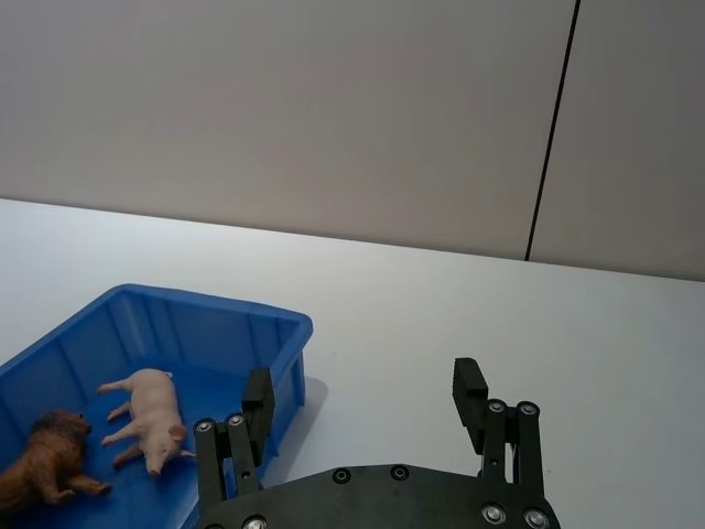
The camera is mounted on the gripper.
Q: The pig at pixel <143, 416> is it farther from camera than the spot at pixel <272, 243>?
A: No
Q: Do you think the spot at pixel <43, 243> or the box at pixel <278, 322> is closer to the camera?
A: box at pixel <278, 322>
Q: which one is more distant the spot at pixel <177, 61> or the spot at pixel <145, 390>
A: spot at pixel <177, 61>
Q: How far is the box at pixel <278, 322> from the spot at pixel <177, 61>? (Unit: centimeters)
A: 39.9
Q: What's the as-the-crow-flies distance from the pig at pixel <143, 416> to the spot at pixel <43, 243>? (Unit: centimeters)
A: 43.8
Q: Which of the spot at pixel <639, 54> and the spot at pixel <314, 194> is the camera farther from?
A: spot at pixel <314, 194>
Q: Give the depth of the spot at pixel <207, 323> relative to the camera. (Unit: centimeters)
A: 34.8
